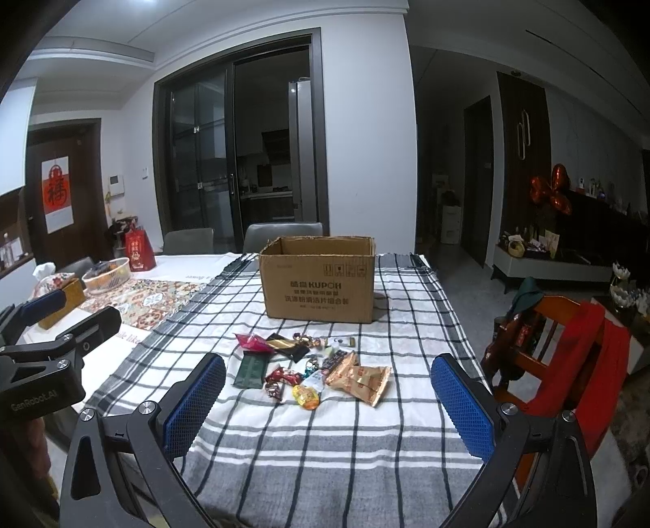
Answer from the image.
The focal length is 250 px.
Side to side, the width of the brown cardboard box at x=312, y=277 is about 23 centimeters.
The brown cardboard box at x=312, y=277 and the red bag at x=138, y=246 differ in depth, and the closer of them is the brown cardboard box.
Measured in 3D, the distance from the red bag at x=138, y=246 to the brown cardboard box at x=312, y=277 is 92 centimeters.
